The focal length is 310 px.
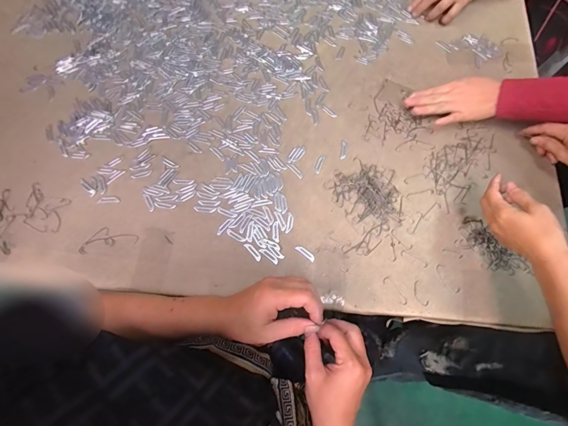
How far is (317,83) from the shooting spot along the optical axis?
1.974 feet

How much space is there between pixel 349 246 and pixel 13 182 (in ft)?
1.846

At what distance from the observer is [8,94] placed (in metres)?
0.565

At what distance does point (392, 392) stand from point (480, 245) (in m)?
0.905

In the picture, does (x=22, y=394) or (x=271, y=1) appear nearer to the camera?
(x=22, y=394)

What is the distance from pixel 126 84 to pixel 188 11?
0.213 meters

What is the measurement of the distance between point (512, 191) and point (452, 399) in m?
1.048

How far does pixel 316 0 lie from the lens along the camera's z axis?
2.192 ft

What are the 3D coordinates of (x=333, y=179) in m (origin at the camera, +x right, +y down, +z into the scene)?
(0.085, -0.057, 0.535)

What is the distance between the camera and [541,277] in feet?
1.263

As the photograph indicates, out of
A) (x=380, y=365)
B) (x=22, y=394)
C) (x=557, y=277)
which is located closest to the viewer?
(x=22, y=394)

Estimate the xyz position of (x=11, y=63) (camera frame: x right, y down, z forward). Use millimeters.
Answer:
(-506, -278, 584)

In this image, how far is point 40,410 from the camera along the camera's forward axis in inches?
8.11

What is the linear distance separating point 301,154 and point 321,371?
344mm

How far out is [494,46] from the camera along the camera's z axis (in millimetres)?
640

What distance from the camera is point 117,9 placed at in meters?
0.642

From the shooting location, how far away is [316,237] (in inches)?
19.86

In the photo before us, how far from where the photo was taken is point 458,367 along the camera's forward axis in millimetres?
609

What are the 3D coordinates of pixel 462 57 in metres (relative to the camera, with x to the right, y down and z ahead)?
(0.355, -0.311, 0.625)

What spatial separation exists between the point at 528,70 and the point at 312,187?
0.512m

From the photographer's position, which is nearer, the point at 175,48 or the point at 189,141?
the point at 189,141

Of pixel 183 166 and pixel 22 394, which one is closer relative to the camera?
pixel 22 394

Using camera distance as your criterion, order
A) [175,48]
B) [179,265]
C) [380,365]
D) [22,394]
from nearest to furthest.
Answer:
[22,394] → [179,265] → [175,48] → [380,365]
